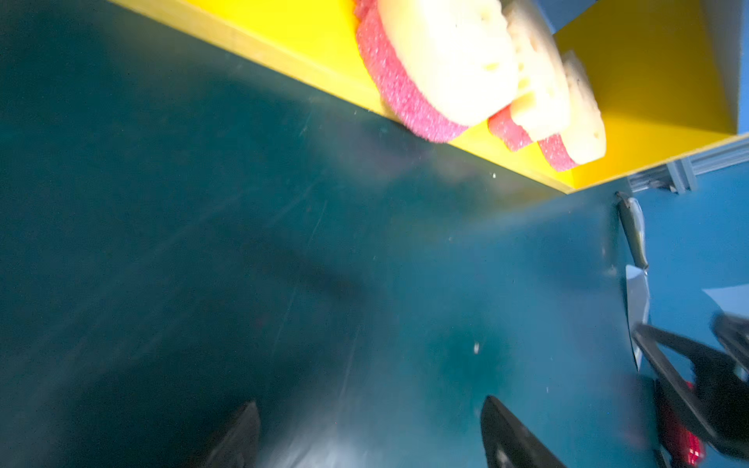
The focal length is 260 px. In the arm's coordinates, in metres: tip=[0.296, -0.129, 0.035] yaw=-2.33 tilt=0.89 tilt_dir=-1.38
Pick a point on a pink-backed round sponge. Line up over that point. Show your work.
Pink-backed round sponge: at (402, 94)
Spot straight below the gripper: (330, 394)
Gap right in the picture ≈ 0.028 m
Gap up in the picture ≈ 0.143 m
Picture right, in the arm's axes = (cos(yaw), sin(yaw)) = (cos(-2.33), sin(-2.33)) = (-0.688, -0.725)
Picture up, in the arm's axes = (-sin(yaw), cos(yaw)) = (0.725, -0.688)
Move = gap right * picture right + gap up * picture up = 0.028 * (-0.688, -0.725) + 0.143 * (0.725, -0.688) = (0.084, -0.119) m
Goal = tip + move = (0.296, -0.129) + (0.084, -0.119) = (0.380, -0.248) m
Length of the move = sqrt(0.084^2 + (-0.119)^2) = 0.146 m
Lined up to begin with (within 0.02 m)? 0.146 >= 0.02, so no
